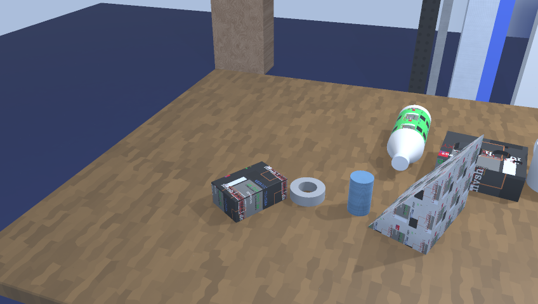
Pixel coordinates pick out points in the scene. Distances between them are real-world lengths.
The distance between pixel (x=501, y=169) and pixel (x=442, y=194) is 22 centimetres.
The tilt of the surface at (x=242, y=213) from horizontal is 90°.
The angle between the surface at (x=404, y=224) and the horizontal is 90°.
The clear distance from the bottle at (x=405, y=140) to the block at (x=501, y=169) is 3 centimetres.
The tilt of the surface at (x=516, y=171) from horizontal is 0°.
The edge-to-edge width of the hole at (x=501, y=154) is 3 centimetres.
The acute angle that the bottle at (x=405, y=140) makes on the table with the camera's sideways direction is 67°.
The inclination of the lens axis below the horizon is 30°.
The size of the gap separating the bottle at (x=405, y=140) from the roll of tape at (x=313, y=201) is 13 centimetres.
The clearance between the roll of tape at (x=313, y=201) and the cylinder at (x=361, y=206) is 4 centimetres.
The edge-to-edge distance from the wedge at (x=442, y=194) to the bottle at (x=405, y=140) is 3 centimetres.
